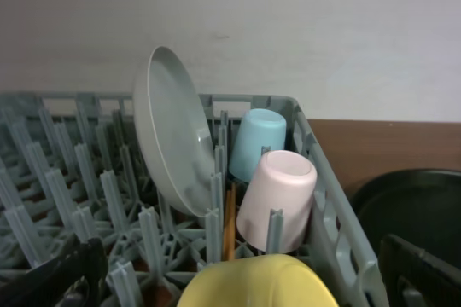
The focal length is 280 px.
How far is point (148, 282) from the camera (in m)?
0.252
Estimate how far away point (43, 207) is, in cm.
33.6
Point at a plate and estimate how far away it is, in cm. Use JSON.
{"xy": [172, 128], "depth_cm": 32.8}
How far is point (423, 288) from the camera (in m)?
0.073
